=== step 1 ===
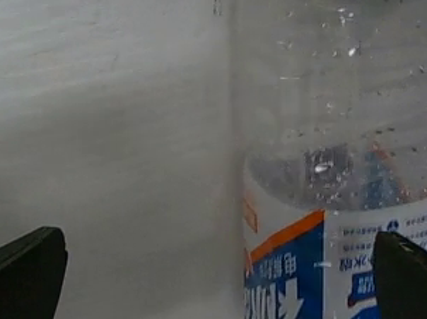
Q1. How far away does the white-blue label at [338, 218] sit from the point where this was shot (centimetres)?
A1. 16.7 centimeters.

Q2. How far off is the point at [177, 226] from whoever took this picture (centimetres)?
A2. 21.5 centimeters.

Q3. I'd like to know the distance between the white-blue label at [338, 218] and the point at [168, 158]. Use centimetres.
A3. 6.9 centimeters.

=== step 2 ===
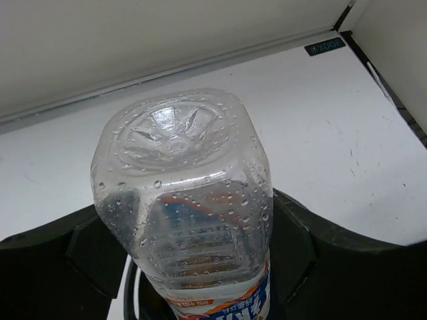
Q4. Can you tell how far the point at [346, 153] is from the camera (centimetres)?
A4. 54.4 centimeters.

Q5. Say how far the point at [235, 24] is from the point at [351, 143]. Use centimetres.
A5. 35.5 centimeters.

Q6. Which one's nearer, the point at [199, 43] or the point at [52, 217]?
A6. The point at [52, 217].

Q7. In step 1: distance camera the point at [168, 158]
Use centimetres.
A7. 20.5 centimeters.

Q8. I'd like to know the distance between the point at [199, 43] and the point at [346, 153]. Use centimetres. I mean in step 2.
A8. 39.1 centimeters.

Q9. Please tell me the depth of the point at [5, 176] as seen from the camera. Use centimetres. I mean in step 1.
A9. 18.9 centimeters.

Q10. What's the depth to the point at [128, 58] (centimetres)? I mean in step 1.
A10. 18.9 centimeters.

